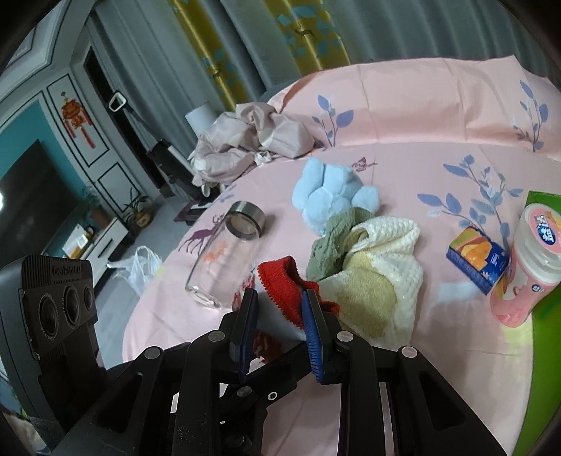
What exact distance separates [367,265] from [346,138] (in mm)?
453

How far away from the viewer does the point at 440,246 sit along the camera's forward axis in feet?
0.675

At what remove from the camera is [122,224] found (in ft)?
5.431

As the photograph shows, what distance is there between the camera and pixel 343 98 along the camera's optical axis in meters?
0.448

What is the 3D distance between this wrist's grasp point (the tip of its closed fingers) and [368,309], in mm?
84

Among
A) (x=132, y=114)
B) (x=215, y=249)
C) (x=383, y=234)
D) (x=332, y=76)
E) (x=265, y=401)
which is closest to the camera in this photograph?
(x=265, y=401)

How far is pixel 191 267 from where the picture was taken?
37.3 centimetres

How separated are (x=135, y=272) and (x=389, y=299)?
34.94 inches

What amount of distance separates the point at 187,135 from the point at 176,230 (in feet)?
2.335

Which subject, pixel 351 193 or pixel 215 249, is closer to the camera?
pixel 351 193

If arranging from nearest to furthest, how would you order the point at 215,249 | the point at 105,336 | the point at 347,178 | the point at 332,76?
the point at 347,178, the point at 215,249, the point at 332,76, the point at 105,336

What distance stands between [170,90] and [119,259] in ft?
4.957

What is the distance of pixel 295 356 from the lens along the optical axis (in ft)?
0.315

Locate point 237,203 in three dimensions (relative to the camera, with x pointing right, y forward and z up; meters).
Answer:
(-0.068, 0.346, 0.060)

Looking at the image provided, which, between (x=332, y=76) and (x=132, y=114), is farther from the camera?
(x=132, y=114)

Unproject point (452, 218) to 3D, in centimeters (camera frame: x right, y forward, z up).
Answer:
(23.2, 22.1, 2.9)

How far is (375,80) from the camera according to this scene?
15.14 inches

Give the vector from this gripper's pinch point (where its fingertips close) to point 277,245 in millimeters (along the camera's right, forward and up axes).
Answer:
(-3, 198, 28)

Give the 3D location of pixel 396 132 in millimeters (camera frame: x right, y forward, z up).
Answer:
(285, 424, 263)

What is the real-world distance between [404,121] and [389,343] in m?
0.488

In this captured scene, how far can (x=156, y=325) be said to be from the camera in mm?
293

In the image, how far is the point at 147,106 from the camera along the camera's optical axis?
1170 mm

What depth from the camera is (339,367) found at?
66mm

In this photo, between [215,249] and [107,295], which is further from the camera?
[107,295]

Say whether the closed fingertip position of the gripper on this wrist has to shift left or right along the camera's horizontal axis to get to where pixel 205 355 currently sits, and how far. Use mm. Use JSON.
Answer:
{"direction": "left", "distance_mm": 27}

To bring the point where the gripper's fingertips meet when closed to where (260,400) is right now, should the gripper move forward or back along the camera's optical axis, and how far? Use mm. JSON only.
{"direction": "back", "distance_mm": 56}

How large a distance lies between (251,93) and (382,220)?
100.2 cm
